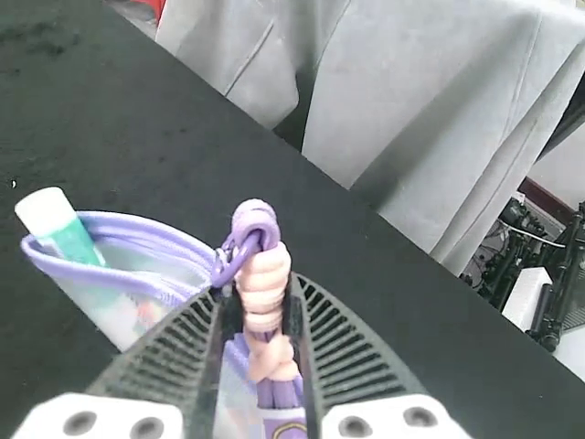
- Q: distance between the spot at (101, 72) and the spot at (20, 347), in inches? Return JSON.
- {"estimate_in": 13.8}
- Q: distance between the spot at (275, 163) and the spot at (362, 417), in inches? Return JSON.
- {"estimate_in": 17.7}
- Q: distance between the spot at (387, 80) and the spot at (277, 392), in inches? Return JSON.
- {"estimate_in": 19.2}
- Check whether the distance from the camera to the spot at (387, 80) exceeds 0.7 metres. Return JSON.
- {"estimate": false}
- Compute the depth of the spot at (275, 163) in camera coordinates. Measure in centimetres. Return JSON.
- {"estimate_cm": 51.4}
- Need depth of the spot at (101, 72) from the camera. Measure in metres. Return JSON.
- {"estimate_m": 0.533}
